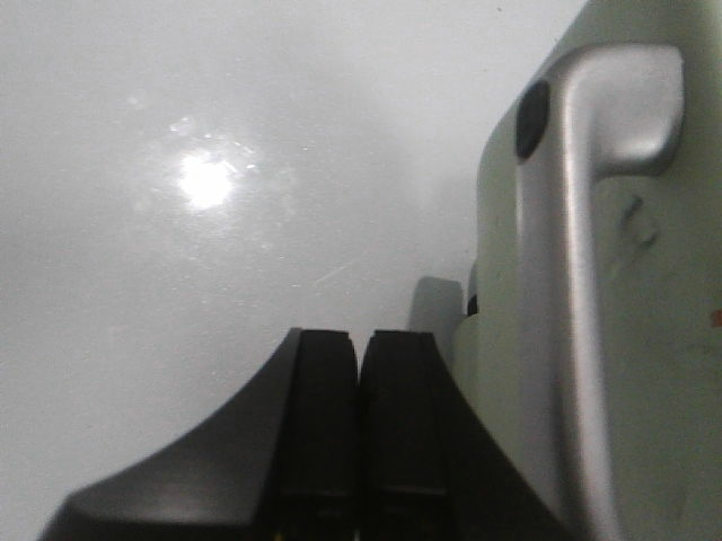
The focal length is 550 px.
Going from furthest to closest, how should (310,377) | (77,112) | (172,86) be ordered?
(172,86)
(77,112)
(310,377)

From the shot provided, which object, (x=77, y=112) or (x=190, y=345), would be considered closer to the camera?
(x=190, y=345)

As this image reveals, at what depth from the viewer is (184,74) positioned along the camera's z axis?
0.368 metres

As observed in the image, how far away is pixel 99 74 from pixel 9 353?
17.5cm

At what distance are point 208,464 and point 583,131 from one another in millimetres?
135

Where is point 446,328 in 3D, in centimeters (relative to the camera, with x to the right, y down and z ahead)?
(5.6, 5.5, 36.5)

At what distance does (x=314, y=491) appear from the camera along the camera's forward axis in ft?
0.234

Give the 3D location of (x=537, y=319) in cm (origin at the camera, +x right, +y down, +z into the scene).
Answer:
(4.8, 2.0, 15.1)

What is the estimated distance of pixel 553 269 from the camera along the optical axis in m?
0.151

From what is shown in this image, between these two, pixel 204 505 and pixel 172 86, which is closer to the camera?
pixel 204 505

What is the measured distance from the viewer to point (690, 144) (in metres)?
0.157

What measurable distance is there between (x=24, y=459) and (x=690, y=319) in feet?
0.935

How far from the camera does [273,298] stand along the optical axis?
1.093 ft

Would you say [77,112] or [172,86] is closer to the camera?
[77,112]

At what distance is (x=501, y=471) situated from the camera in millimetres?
75

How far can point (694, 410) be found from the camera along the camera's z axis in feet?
0.459

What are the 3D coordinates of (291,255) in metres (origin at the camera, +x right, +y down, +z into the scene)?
(-0.044, 0.006, 0.347)

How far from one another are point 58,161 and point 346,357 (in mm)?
283

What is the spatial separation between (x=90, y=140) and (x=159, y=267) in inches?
3.49

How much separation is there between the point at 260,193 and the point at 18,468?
0.193m

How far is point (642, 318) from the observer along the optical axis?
0.529 feet

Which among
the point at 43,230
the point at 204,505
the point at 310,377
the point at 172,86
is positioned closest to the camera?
the point at 204,505

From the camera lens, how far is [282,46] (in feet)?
1.325
